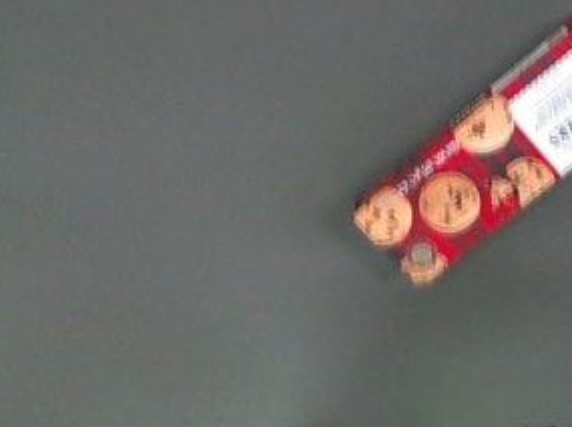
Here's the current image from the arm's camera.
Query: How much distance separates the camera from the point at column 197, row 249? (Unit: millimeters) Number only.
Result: 650
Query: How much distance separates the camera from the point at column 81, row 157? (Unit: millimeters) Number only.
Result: 633
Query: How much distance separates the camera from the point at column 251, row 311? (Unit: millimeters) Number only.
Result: 663
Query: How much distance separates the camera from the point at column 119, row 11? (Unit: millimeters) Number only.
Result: 590
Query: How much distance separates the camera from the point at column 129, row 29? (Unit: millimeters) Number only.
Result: 594
